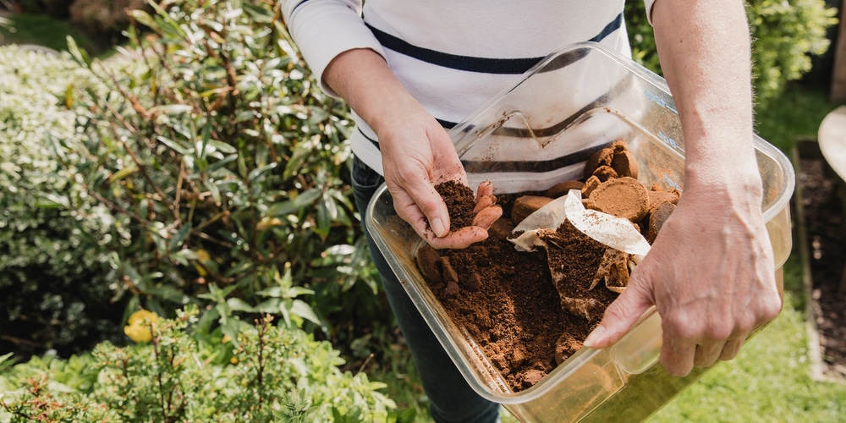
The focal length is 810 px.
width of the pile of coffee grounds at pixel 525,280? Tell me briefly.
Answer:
7.5 inches wide.
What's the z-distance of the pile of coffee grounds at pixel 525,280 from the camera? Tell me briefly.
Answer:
About 26.6 inches from the camera.
